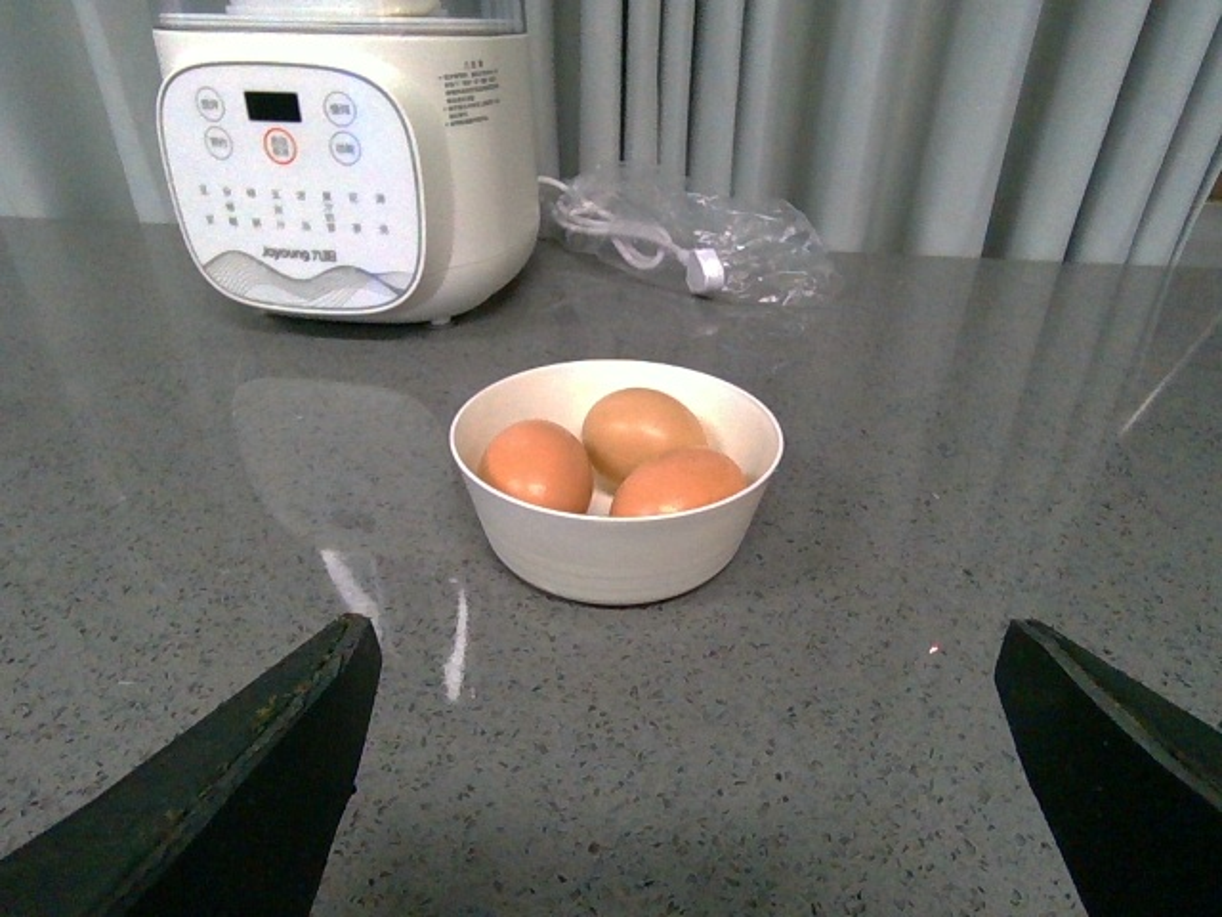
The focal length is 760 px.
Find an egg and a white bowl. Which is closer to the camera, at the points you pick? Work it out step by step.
Egg: pixel (537, 463), depth ≈ 26.7 cm
White bowl: pixel (596, 558), depth ≈ 23.9 cm
Compare the depths: 23.9 < 26.7
Closer to the camera: white bowl
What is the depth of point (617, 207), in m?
0.628
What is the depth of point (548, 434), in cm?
28.1
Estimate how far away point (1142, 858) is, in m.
0.077
